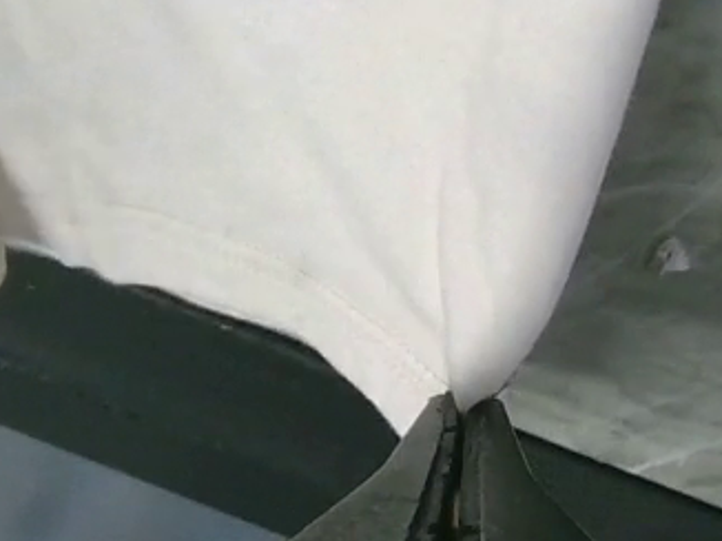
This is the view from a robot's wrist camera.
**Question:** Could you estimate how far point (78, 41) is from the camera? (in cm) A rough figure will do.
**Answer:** Its depth is about 16 centimeters.

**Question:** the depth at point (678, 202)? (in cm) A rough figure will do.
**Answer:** Maybe 13 centimeters.

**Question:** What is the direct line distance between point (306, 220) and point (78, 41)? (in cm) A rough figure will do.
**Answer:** That's roughly 5 centimeters.

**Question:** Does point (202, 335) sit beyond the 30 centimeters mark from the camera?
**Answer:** no

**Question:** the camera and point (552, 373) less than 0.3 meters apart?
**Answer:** yes

